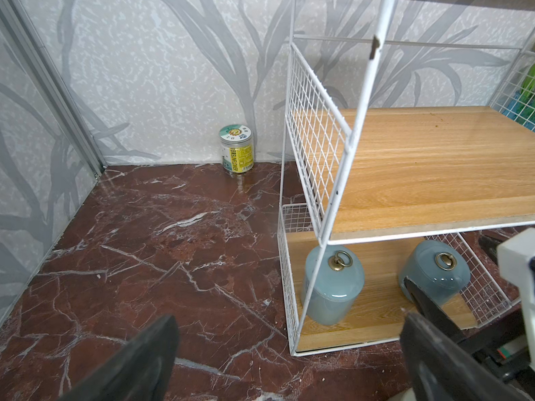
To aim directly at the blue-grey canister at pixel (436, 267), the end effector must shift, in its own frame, down.
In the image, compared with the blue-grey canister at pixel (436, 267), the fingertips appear lower.
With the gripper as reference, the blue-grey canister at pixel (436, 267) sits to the right.
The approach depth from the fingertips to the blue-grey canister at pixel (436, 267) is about 18cm.
